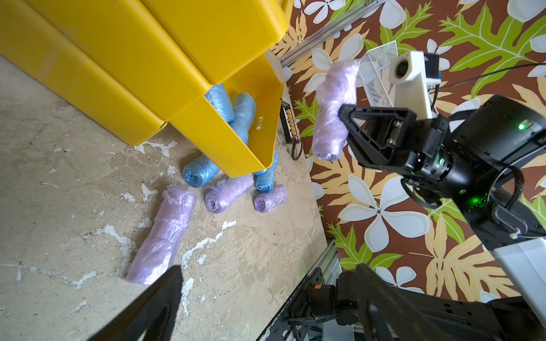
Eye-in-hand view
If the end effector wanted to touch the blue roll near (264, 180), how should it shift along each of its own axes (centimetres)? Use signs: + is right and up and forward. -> (-1.4, -12.1, 29.3)
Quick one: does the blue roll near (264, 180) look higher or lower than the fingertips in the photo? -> higher
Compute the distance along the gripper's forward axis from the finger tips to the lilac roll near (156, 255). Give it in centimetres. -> 7.9
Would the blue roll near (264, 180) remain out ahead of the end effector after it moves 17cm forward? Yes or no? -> yes
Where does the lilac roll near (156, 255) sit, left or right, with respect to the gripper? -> left
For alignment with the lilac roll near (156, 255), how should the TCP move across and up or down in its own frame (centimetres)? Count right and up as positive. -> (-12.1, -8.0)
